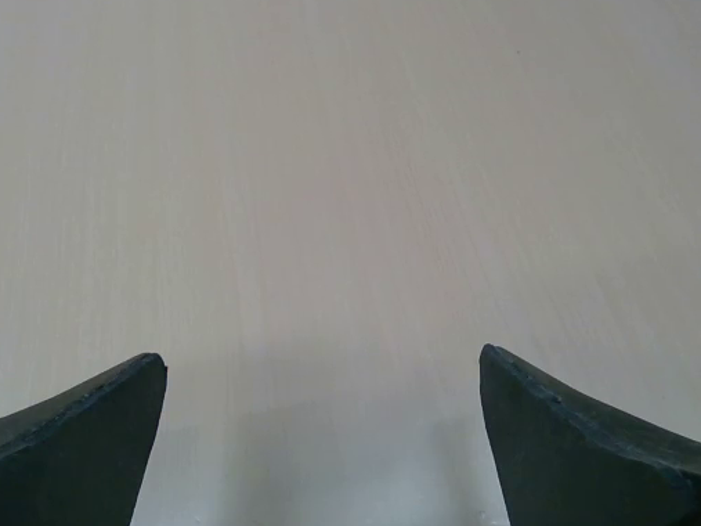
1. What is the depth value of point x=568, y=53?
a. 2.737m
b. 0.284m
c. 1.287m
d. 0.605m
b.
2. Checking: how far is point x=650, y=67 from my camera right now?
a. 0.276m
b. 0.404m
a.
3. What's the distance to point x=678, y=46 from the camera position?
a. 0.284m
b. 1.290m
c. 0.605m
d. 0.133m
a.
4. Is point x=669, y=361 less than 0.3m away from where the picture was taken?
a. Yes
b. No
a.
5. How far does point x=568, y=53 sit from point x=372, y=357?
a. 0.089m
b. 0.194m
b.
6. the depth at point x=242, y=403?
a. 0.192m
b. 0.100m
a.
